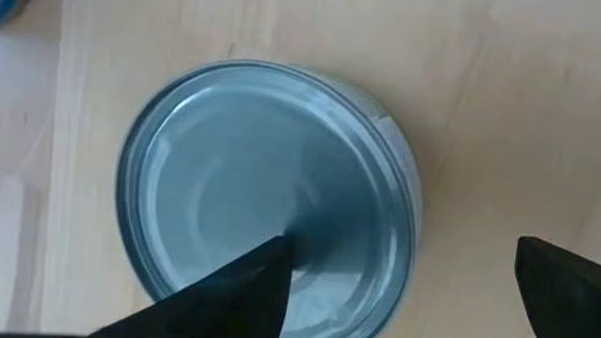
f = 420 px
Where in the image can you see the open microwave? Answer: I don't see the open microwave anywhere in the frame.
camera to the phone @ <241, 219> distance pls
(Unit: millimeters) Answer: I can't find the phone in this picture.
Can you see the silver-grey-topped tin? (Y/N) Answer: Y.
